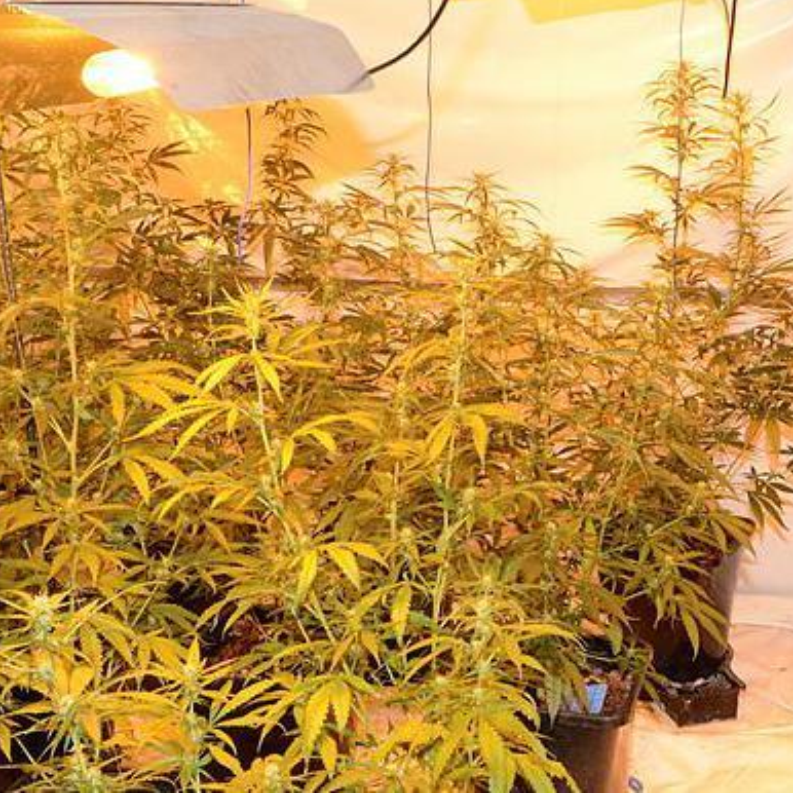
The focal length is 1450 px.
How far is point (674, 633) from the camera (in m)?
3.412
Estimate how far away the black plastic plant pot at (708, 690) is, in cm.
340.6
